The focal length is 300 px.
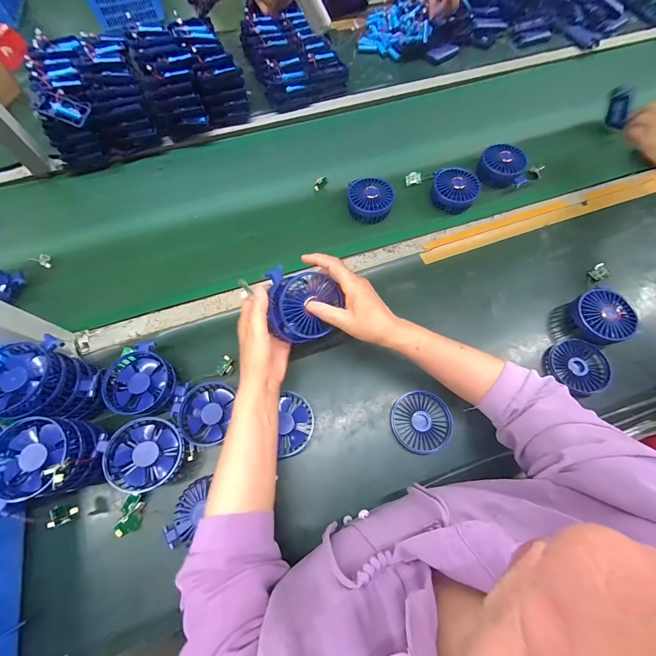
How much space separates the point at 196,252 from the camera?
702 mm

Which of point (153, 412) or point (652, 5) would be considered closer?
point (153, 412)

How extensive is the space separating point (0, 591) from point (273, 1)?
1081 millimetres

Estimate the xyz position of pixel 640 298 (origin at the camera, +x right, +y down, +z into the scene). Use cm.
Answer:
(53.8, -5.1, 52.4)

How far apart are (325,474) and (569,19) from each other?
127.8 cm

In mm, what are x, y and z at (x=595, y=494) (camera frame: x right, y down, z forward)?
(212, 132, 241)

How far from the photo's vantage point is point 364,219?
58.7 centimetres

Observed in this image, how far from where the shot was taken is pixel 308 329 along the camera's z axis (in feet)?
1.36

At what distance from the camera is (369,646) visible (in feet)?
0.63

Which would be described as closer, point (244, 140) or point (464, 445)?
point (464, 445)

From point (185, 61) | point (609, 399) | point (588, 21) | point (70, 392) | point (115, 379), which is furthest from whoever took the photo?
point (588, 21)

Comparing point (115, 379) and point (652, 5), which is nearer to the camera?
point (115, 379)

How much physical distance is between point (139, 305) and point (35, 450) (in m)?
0.33

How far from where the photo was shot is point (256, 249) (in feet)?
2.45

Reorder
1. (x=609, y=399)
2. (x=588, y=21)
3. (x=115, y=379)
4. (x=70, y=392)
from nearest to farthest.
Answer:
(x=70, y=392) < (x=115, y=379) < (x=609, y=399) < (x=588, y=21)

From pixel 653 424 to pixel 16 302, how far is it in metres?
1.08

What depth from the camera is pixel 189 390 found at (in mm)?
462

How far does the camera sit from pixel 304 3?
2.026 ft

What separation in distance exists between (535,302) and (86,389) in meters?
0.73

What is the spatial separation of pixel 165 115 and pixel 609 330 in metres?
0.93

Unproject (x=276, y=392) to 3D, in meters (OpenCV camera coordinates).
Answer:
(-0.065, 0.082, 0.385)

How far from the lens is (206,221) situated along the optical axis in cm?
69.9

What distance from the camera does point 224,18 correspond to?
65.72 inches
